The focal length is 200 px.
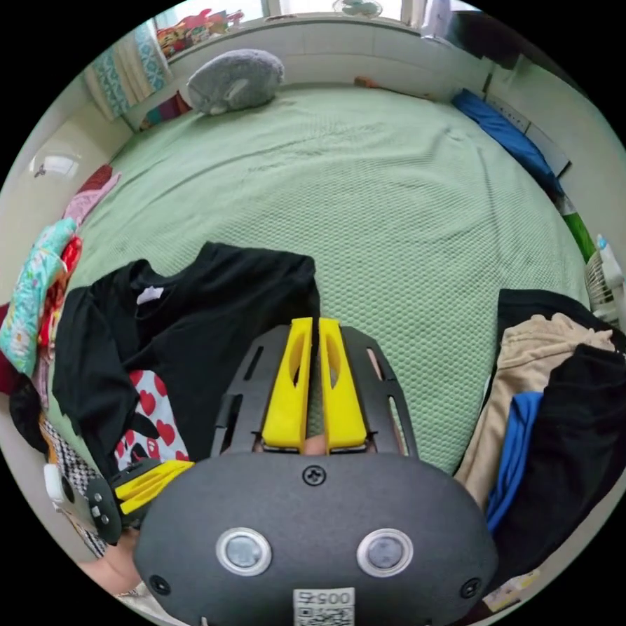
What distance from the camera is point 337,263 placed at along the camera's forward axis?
228 millimetres

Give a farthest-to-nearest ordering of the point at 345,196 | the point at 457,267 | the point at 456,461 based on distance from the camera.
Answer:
the point at 345,196
the point at 457,267
the point at 456,461

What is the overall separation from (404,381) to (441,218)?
9.43 inches

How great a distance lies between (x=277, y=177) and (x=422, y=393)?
38.1 cm

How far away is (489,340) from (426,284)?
0.354 feet

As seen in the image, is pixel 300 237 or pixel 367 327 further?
pixel 300 237

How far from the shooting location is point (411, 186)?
26.3cm

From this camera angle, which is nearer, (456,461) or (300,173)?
(456,461)

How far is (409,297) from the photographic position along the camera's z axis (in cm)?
20.5

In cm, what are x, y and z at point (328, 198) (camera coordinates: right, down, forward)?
(2.2, -17.0, 26.4)

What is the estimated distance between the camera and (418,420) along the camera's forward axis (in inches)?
6.54

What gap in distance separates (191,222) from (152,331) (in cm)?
19.2

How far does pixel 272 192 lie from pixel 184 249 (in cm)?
16.6

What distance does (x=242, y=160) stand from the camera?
0.339 meters

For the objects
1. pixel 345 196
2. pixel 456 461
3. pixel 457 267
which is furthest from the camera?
pixel 345 196

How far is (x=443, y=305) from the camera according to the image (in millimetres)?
197

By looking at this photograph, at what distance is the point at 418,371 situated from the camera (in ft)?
0.594

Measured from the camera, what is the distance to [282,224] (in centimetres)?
25.7

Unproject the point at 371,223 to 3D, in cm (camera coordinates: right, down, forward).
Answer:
(7.7, -11.9, 24.1)

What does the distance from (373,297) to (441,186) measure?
26.9cm

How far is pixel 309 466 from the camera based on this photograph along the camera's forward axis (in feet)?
0.144

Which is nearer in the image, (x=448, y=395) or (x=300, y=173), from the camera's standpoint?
(x=448, y=395)

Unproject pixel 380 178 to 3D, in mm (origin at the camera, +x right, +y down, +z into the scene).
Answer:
(110, -223, 272)
